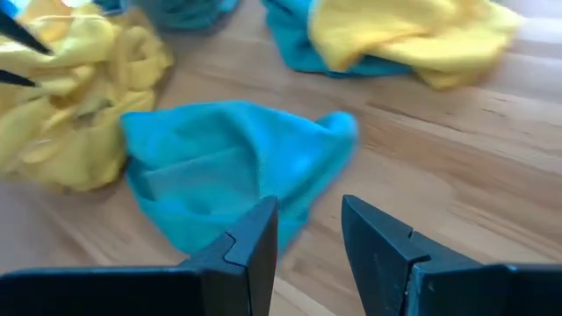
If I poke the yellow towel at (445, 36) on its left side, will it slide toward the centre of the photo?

no

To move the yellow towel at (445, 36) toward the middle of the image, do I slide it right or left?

left

